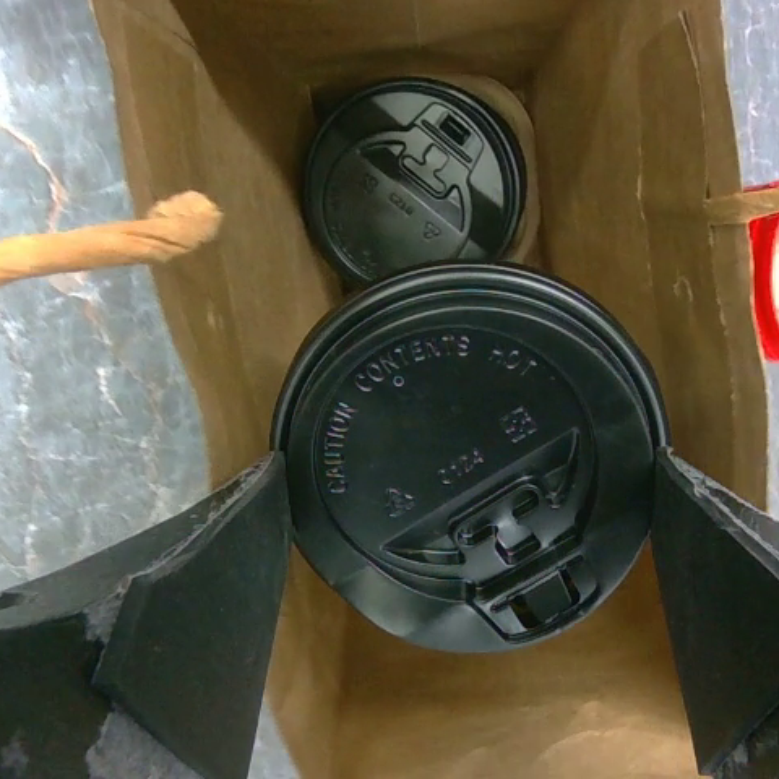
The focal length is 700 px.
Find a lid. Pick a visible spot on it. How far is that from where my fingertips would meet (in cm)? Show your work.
Where the fingertips would meet: pixel (472, 471), depth ≈ 15.0 cm
Lid: pixel (471, 434), depth ≈ 14.4 cm
Ahead = object depth - fingertip depth = 14.4 - 15.0 = -0.6 cm
Right of the fingertips ≈ 0.0 cm
Down from the fingertips ≈ -0.8 cm
Straight-line distance = sqrt(ahead^2 + right^2 + down^2) = sqrt((-0.6)^2 + 0.0^2 + (-0.8)^2) = 1.0 cm
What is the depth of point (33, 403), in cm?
31.4
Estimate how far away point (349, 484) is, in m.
0.15
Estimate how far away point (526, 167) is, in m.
0.28
